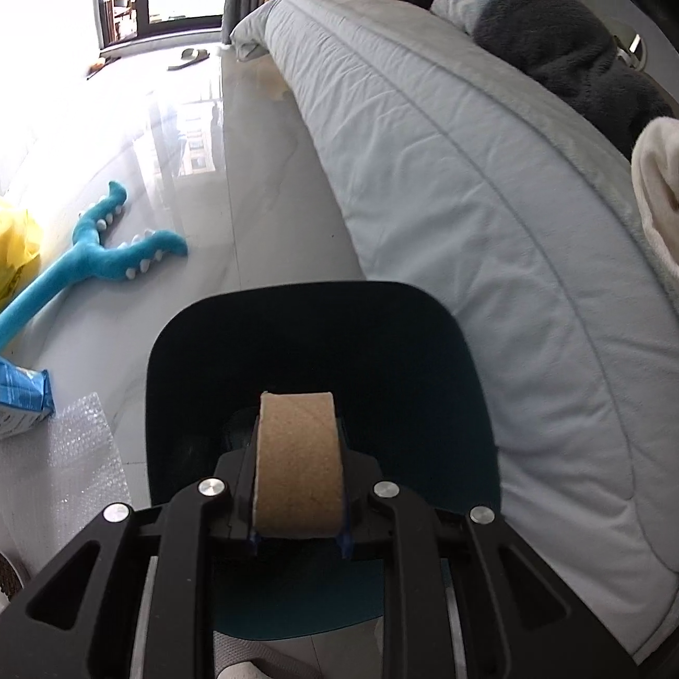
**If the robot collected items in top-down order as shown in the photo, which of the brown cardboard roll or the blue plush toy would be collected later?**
The brown cardboard roll.

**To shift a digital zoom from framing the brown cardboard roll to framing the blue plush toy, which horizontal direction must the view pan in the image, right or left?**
Left.

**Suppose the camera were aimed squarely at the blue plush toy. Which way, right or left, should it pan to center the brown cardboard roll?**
Right.

